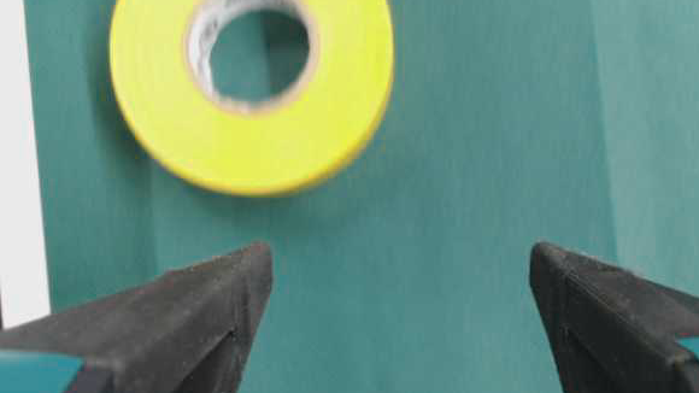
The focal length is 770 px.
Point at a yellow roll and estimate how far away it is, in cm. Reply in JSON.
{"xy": [280, 145], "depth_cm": 19.7}
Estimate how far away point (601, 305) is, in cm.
12.1
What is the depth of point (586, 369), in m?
0.138
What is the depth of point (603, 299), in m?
0.121
